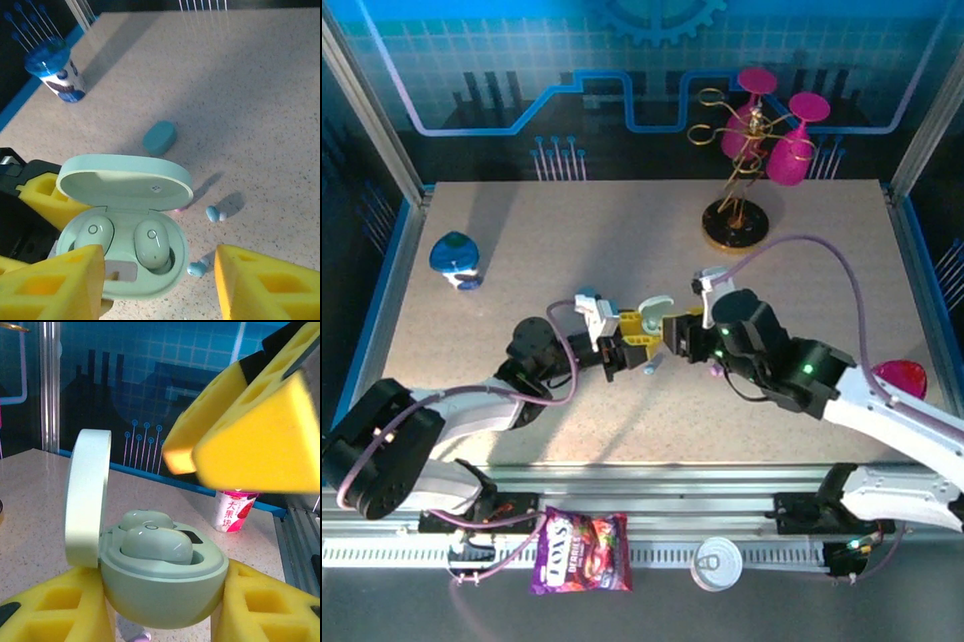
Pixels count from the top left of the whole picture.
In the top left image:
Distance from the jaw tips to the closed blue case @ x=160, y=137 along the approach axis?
12.5 inches.
